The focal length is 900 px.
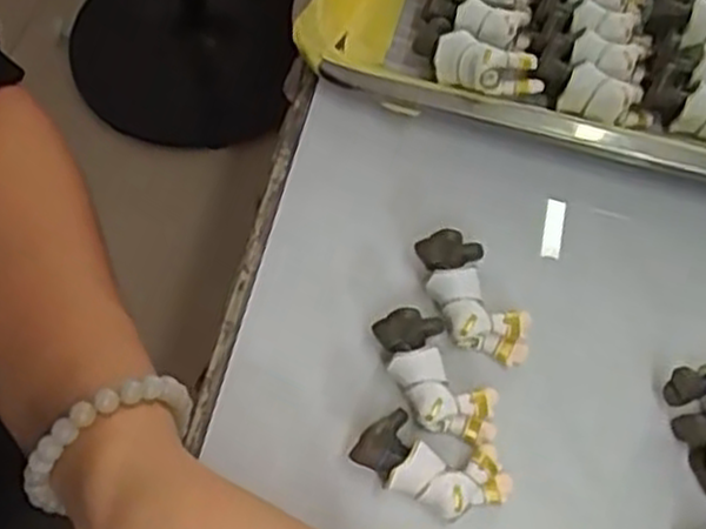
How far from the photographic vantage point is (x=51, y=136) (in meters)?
0.362

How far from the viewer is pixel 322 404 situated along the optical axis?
0.314 meters

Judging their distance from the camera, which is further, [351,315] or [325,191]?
[325,191]

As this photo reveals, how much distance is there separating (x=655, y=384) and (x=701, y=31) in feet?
0.497

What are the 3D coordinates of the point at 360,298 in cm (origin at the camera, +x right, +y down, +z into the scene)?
(0.3, 1.2, 33.4)

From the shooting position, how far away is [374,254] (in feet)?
1.132

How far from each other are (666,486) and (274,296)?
0.151 metres

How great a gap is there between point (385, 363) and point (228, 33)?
4.232 feet

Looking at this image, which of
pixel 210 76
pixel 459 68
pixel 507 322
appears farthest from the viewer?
pixel 210 76

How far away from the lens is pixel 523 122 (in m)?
0.353

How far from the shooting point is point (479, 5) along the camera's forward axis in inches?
14.96

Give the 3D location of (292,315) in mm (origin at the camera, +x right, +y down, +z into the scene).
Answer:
(-22, 19, 333)

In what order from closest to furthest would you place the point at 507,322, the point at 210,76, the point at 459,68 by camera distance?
the point at 507,322 → the point at 459,68 → the point at 210,76

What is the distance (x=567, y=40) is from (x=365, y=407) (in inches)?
6.73

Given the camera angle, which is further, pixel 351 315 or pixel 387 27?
pixel 387 27

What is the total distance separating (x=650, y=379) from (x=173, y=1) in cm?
138.5

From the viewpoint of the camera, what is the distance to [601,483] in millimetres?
306

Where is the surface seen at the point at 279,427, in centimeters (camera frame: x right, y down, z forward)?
(-2.6, 5.7, 31.2)

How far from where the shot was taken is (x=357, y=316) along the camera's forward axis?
1.080ft

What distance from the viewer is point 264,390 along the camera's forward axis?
31.9 centimetres

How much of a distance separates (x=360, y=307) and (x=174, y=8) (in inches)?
53.03

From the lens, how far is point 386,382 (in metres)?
0.313

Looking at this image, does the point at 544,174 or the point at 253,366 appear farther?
the point at 544,174
